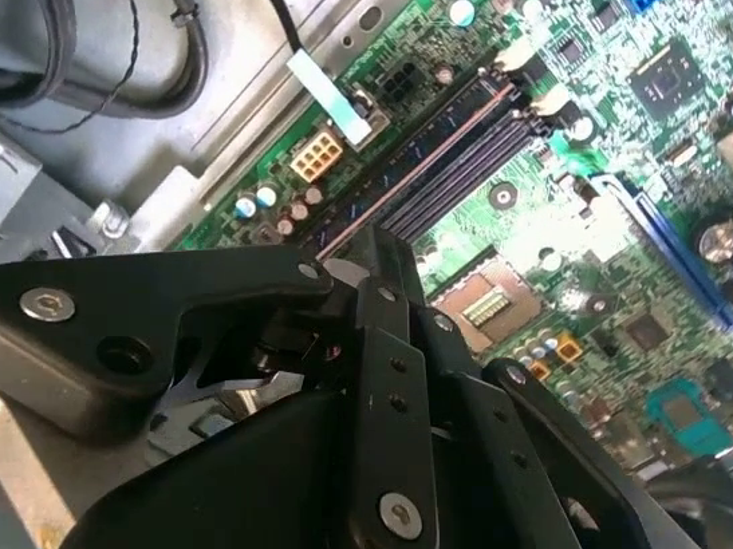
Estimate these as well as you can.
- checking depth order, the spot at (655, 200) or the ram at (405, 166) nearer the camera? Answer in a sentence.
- The spot at (655, 200) and the ram at (405, 166) differ in depth, and the closer of them is the ram at (405, 166).
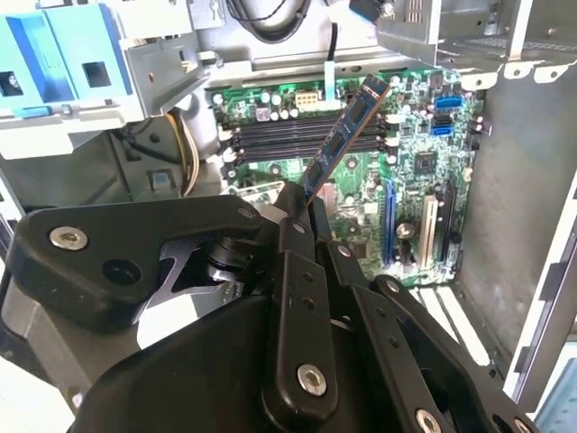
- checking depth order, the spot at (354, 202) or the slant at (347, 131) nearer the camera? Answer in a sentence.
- The spot at (354, 202) and the slant at (347, 131) differ in depth, and the closer of them is the slant at (347, 131).
